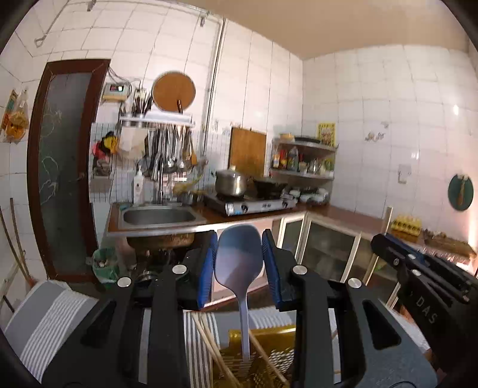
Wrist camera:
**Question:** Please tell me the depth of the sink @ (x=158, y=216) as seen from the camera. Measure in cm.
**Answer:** approx. 107.6 cm

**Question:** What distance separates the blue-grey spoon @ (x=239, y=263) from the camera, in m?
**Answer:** approx. 0.108 m

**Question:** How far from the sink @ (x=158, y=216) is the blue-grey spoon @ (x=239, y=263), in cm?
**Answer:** approx. 109.8 cm

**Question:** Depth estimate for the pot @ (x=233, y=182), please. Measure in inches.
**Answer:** approx. 51.1 in

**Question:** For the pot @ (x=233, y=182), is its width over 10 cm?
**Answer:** yes

